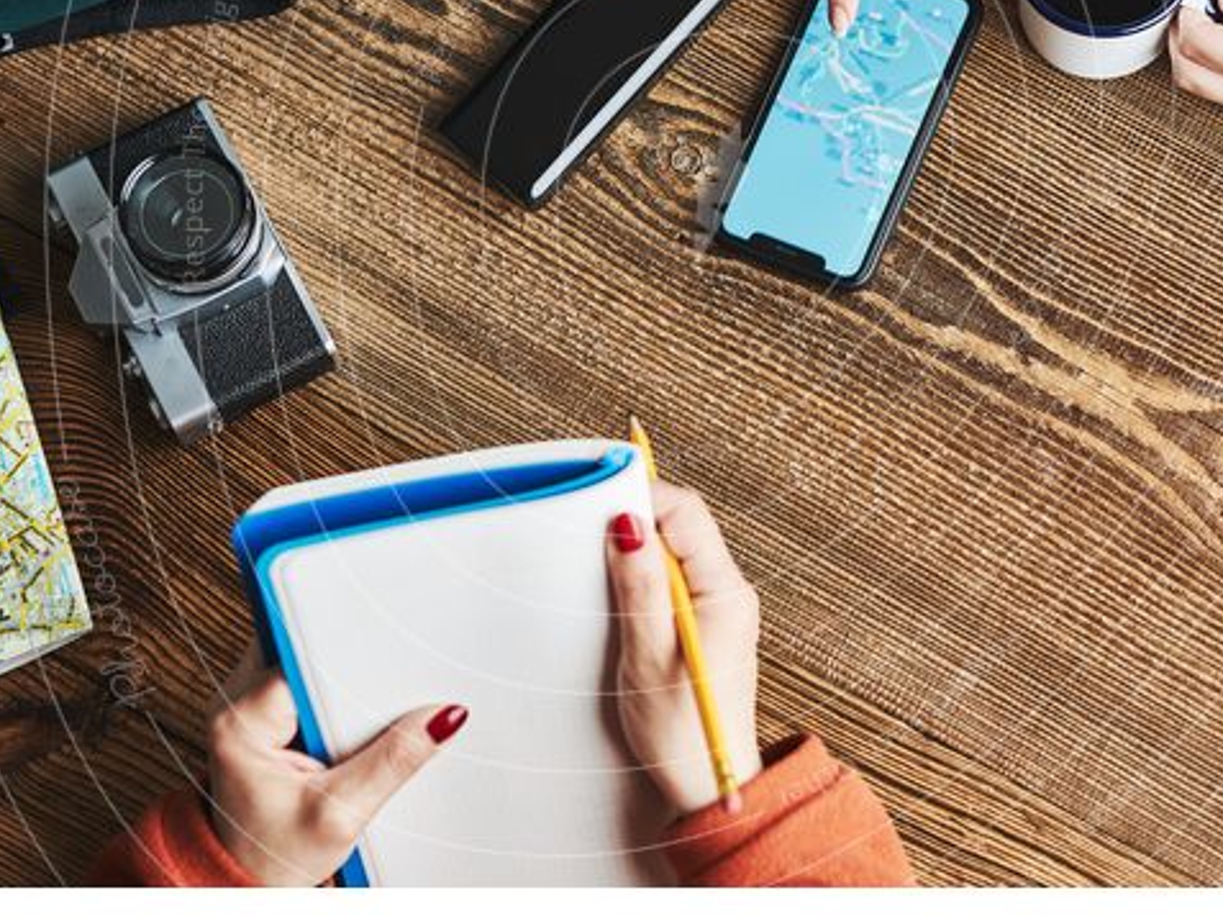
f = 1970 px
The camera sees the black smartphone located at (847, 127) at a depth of 86 centimetres.
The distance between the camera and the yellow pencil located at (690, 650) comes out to 75 centimetres.
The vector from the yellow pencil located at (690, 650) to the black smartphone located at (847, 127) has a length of 24 centimetres.
